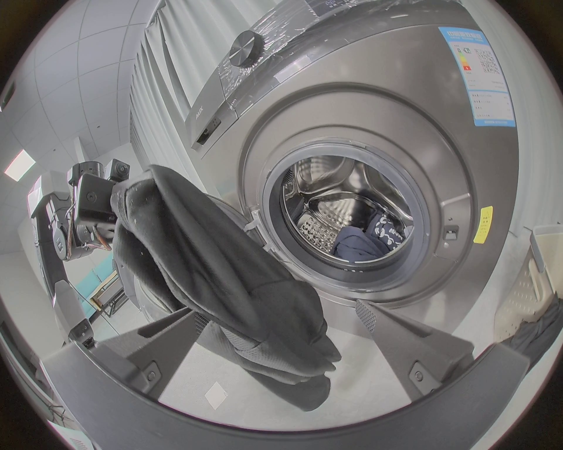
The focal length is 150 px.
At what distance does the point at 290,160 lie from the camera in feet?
0.760

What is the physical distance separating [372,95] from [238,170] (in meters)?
0.275

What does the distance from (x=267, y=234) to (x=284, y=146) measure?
234 mm

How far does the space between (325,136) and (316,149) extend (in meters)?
0.023

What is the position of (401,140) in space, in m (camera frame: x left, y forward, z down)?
(-0.138, 0.133, -0.096)

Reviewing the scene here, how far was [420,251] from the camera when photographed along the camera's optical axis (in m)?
0.181

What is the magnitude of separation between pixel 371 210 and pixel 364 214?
3.8cm

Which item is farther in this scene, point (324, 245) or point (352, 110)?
point (324, 245)

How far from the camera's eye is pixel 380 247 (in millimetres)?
396

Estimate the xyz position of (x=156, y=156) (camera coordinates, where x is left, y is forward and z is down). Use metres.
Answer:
(1.725, 1.606, -0.928)

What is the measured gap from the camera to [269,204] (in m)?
0.327

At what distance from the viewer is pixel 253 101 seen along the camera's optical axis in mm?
195

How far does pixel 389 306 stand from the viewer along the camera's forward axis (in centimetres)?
27.4

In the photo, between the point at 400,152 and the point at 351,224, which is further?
the point at 351,224

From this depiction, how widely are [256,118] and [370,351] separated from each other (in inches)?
28.09

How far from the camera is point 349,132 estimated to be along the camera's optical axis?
0.165 metres

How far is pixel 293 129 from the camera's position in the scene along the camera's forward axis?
20.5 cm

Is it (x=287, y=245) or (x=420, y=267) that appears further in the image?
(x=287, y=245)

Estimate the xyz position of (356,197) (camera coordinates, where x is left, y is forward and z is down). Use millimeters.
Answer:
(-258, 496, -95)

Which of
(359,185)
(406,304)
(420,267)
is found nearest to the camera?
(420,267)

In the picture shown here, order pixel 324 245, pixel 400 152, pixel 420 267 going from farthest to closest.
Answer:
1. pixel 324 245
2. pixel 420 267
3. pixel 400 152

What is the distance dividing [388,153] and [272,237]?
308mm

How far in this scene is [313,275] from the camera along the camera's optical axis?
385 mm
